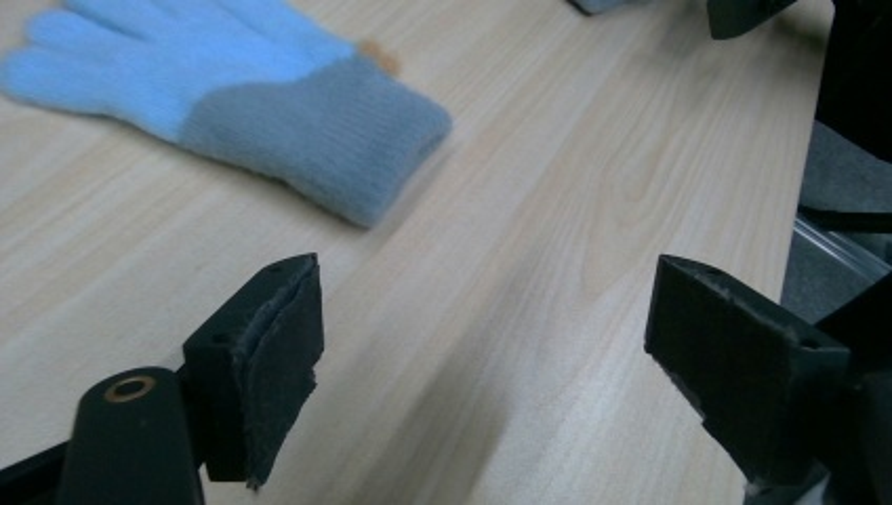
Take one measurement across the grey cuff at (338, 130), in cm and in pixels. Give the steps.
Physical span ≈ 6.1 cm
Opposite edges: (239, 86), (416, 165)
Span in the image = √((416 − 239)² + (165 − 86)²) = 194 px
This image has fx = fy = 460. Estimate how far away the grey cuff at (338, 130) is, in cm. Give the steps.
Distance from the camera = focal length × physical span ÷ span in the image = 460 × 6.1 ÷ 194 = 14.5 cm
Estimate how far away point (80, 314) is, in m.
0.12
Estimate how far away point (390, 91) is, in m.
0.16
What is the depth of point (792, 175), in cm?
21.8
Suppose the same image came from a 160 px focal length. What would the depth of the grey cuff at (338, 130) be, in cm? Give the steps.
Distance from the camera = focal length × physical span ÷ span in the image = 160 × 6.1 ÷ 194 = 5.0 cm
